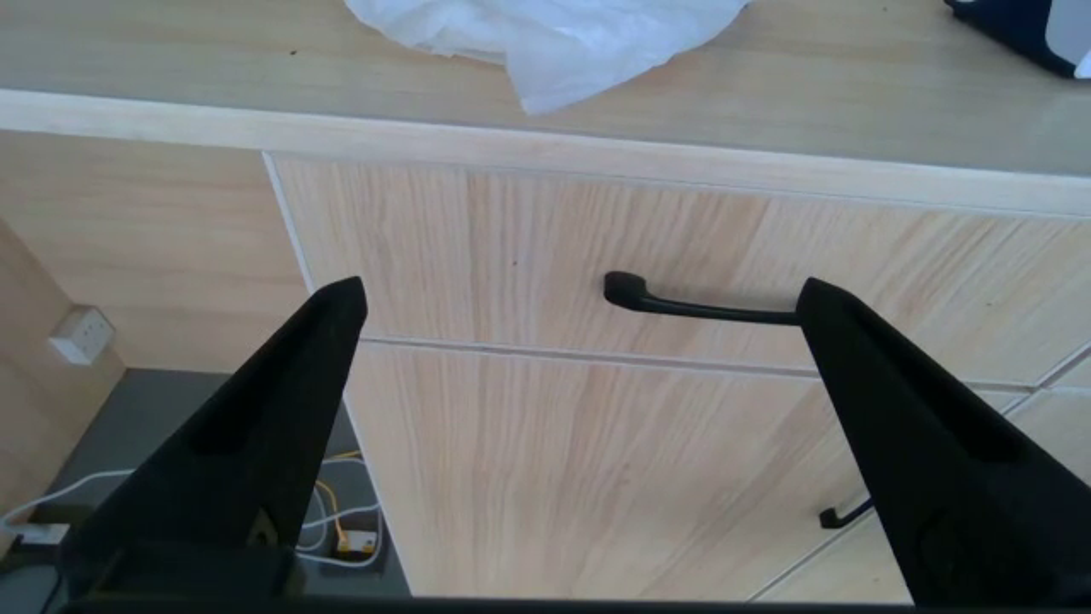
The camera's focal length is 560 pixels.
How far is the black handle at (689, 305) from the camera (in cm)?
30.9
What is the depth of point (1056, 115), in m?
0.279
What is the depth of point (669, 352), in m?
0.345
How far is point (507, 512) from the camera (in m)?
0.528
